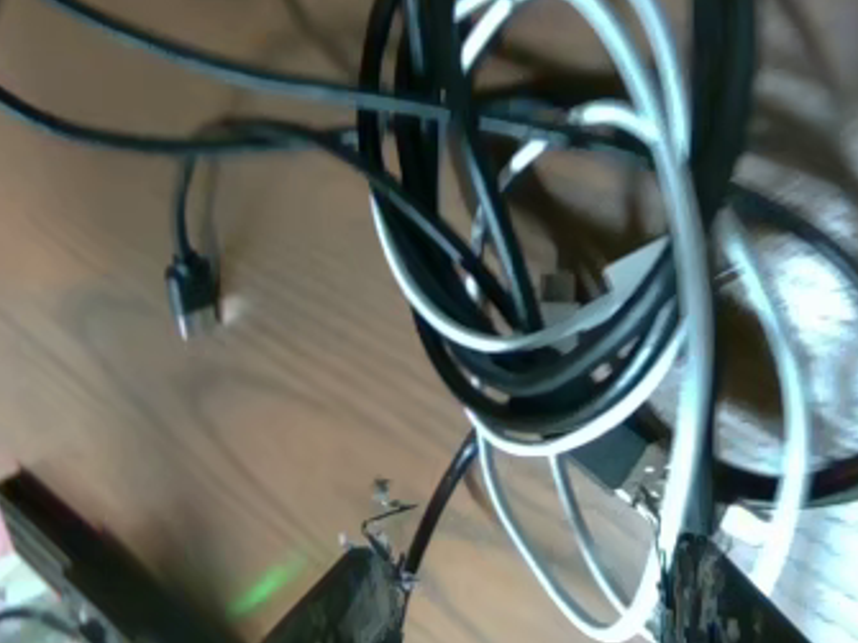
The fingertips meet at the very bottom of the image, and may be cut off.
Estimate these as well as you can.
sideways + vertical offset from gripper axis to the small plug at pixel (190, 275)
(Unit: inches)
The gripper should go 4.1 inches to the left and 1.1 inches down.
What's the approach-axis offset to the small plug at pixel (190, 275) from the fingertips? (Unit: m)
Close to 0.179 meters.
